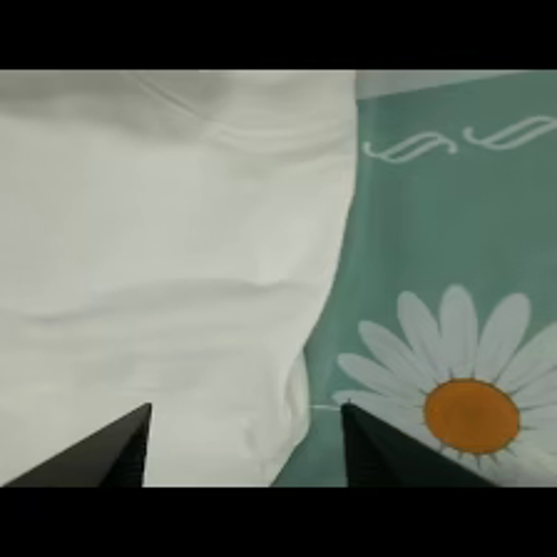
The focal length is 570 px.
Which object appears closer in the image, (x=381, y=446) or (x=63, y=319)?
(x=381, y=446)

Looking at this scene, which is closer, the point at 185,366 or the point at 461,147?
the point at 461,147

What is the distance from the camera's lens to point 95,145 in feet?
0.878

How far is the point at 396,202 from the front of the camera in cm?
22.5

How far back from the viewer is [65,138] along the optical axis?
0.272 meters

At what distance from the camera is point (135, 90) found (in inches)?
9.69

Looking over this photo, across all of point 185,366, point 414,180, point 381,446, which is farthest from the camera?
point 185,366

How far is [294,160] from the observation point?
0.768 feet

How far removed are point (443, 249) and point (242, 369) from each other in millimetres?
118

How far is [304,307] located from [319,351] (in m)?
0.024

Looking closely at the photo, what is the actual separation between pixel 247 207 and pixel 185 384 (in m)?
0.106

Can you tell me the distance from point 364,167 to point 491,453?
143mm

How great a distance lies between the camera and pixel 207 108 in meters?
0.237

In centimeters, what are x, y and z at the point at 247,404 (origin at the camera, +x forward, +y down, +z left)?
(29.9, 5.0, -0.3)

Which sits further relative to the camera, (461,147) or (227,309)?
(227,309)

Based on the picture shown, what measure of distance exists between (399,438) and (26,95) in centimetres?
22.7

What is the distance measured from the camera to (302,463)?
1.021 feet

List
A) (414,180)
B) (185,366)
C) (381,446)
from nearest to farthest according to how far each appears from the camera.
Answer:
1. (381,446)
2. (414,180)
3. (185,366)

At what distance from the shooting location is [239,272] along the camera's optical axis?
27.0 centimetres

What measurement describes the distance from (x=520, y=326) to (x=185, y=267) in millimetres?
151

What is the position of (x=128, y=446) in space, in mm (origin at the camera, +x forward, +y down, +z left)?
(163, 39, 32)

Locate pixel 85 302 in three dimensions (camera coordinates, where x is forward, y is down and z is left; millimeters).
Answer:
(308, -4, 84)

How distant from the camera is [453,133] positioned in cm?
20.5
